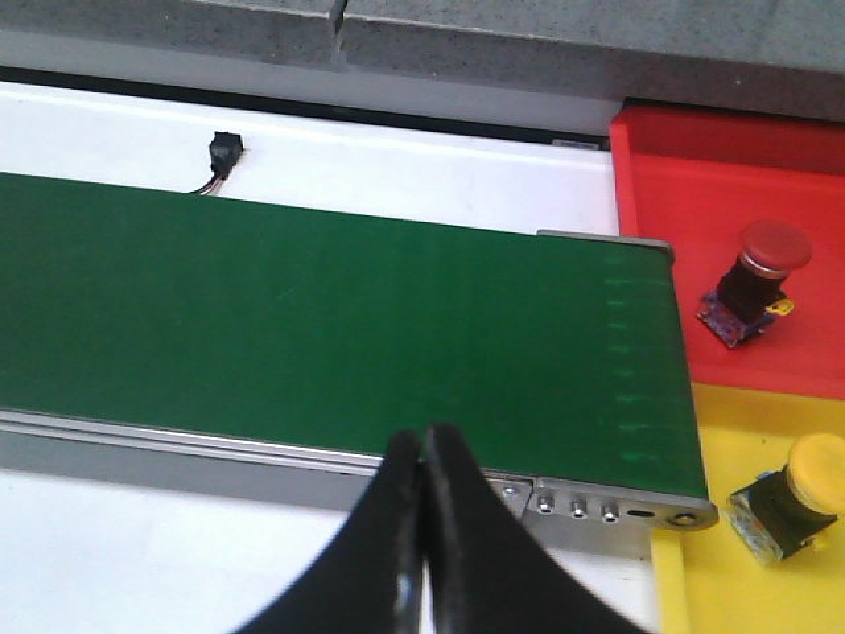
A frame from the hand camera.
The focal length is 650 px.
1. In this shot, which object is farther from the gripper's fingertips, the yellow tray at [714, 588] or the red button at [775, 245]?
The red button.
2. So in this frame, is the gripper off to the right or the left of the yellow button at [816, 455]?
Left.
